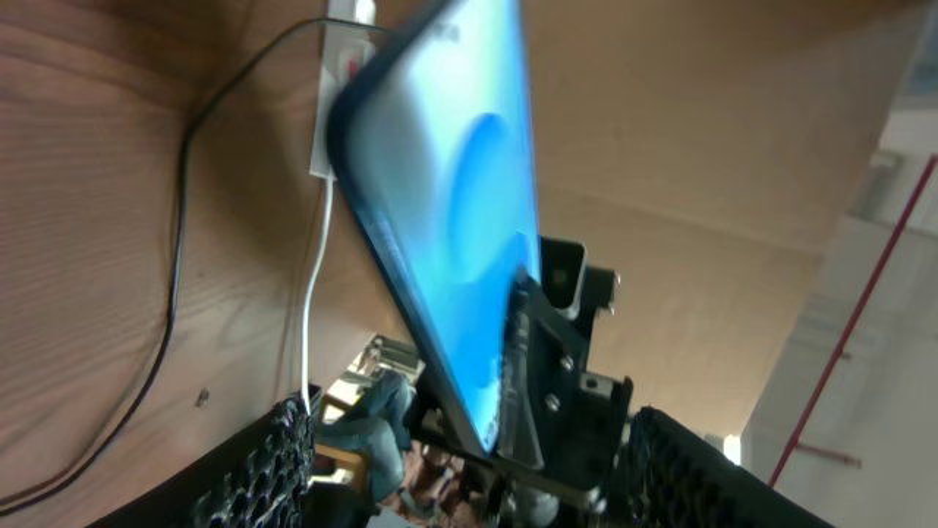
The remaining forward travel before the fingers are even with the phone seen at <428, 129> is 1.7 cm.
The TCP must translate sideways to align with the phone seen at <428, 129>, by 0.7 cm to the left.
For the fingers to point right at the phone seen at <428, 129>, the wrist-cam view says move up.
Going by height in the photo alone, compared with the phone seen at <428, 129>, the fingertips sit lower.
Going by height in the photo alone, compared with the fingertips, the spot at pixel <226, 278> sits higher.
